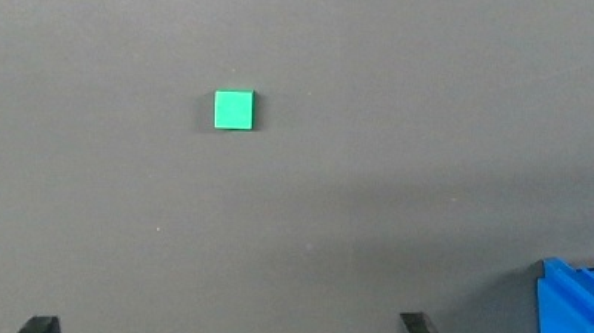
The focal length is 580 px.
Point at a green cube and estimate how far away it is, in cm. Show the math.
Position in the image: (231, 104)
Edge pixels: (234, 89), (234, 129)
Span in pixels = 129 - 89 = 40 px
Physical span ≈ 3.9 cm
Distance from the camera = focal length · physical span / span in pixels = 580 · 3.9 / 40 = 56.5 cm
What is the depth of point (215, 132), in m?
0.585
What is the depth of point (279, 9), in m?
0.565
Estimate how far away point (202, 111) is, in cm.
58.2
